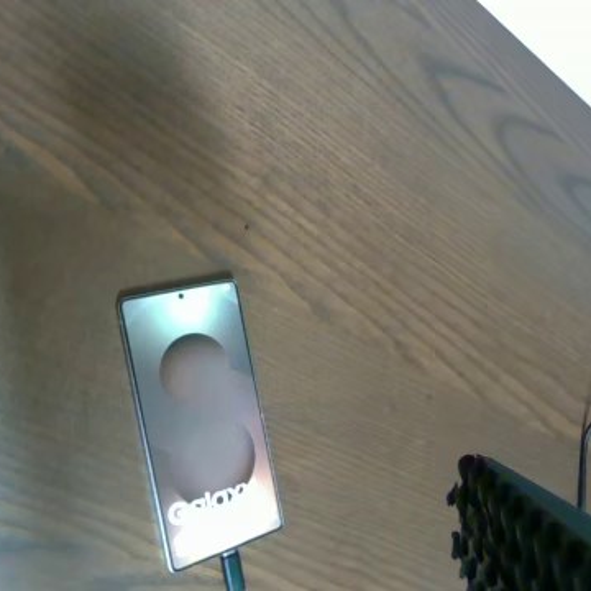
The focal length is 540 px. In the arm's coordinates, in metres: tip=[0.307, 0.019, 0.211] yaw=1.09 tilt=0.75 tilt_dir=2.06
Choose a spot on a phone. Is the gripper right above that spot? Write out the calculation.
Phone: at (215, 499)
Where the gripper would land: (37, 407)
Gap right in the picture ≈ 0.105 m
Gap up in the picture ≈ -0.056 m
Picture right, in the arm's axes = (cos(yaw), sin(yaw)) = (cos(1.09), sin(1.09)) = (0.462, 0.887)
Picture up, in the arm's axes = (-sin(yaw), cos(yaw)) = (-0.887, 0.462)
Move = gap right * picture right + gap up * picture up = 0.105 * (0.462, 0.887) + (-0.056) * (-0.887, 0.462) = (0.098, 0.067) m
Target = tip + move = (0.307, 0.019) + (0.098, 0.067) = (0.405, 0.086) m
Length of the move = sqrt(0.098^2 + 0.067^2) = 0.119 m
Lined up (within 0.02 m)? 0.119 >= 0.02, so no
